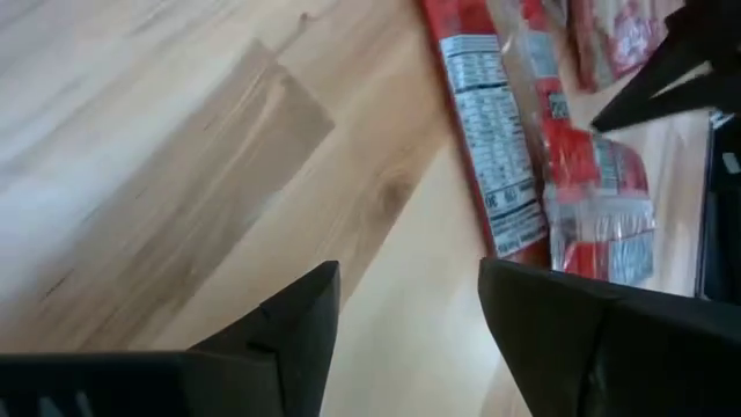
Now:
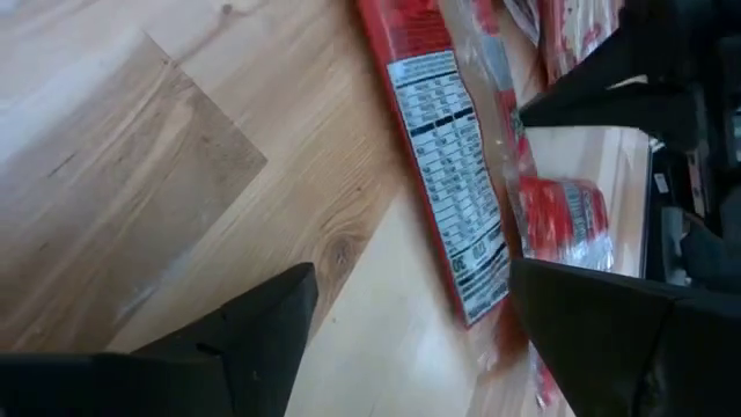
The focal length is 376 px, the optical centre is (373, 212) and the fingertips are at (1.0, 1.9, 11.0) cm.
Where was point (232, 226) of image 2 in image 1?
[310, 172]
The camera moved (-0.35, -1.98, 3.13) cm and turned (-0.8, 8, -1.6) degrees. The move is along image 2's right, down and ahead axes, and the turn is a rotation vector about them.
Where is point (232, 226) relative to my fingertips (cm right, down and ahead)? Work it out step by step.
Match in image 1: (310, 172)
Lens distortion: small
Without the rotation = (310, 172) rotated by (0.8, -8, 1.6) degrees = (255, 163)
Shift in y = 163 - 226 = -63 px
Pixels from centre = 163 - 212 = -49 px
Depth = (focal length × move down - pixels from centre × move ahead) / shift = (376 × (-1.98) - (-49) × 3.13) / (-63) = (-744.48 - (-153.37)) / (-63) = -591.11 / (-63) = 9.4 cm
Right of the camera = (x - centre x) × depth / focal length = (232 - 373) × 9.4 / 376 = -3.5 cm
Down from the camera = (y - centre y) × depth / focal length = (226 - 212) × 9.4 / 376 = 0.3 cm
From the fingertips = (right, down, depth) - fingertips = (-3.5, 0.3, 9.4) - (1.0, 1.9, 11.0) = (-4.5, -1.6, -1.6) cm
Between the fingers? no
